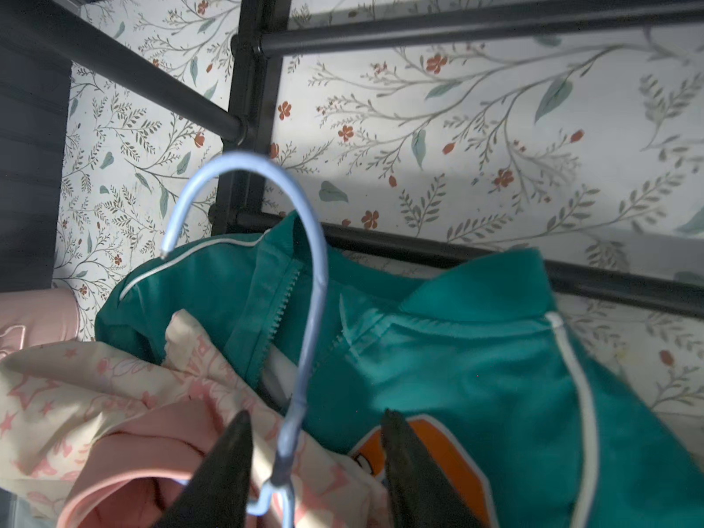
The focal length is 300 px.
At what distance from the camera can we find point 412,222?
0.263 m

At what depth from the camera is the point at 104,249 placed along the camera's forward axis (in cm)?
39.0

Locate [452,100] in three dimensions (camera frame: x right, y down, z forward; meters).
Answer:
(0.081, -0.126, 0.252)

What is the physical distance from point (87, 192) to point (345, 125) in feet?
1.337

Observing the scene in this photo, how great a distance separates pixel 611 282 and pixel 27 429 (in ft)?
1.147

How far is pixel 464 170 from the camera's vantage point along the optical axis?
0.250 metres

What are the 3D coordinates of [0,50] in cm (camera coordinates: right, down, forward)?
(-49.7, -28.2, 36.2)

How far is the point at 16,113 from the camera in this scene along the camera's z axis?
38.8cm

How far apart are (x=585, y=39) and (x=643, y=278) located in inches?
6.24

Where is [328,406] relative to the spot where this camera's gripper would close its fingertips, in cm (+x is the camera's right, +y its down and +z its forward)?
(-0.4, 2.0, 6.0)

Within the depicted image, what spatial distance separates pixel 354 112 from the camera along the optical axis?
0.276m

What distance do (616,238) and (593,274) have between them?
46 mm

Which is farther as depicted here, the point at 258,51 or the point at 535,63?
the point at 258,51

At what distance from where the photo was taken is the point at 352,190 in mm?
279

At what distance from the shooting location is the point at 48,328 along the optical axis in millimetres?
372

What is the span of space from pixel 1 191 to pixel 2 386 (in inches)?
16.87

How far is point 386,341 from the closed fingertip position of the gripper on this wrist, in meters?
0.063

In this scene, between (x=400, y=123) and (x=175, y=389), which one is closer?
(x=175, y=389)

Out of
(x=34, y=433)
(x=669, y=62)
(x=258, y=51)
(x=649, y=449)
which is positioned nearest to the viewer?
(x=649, y=449)

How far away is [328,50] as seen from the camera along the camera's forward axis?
0.260 metres

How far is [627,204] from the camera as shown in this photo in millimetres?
221

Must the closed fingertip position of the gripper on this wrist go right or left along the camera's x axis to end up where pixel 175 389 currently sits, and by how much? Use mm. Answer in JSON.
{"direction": "left", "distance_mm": 95}

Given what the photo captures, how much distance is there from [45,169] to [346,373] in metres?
0.603

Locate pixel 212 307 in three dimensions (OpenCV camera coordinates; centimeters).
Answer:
(-9.6, 2.7, 19.3)

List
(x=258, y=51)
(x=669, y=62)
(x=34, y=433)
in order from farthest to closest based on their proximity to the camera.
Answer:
1. (x=258, y=51)
2. (x=669, y=62)
3. (x=34, y=433)

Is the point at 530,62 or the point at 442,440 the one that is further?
the point at 530,62

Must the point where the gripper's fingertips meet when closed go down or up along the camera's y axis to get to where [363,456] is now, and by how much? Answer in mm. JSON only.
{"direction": "down", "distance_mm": 40}
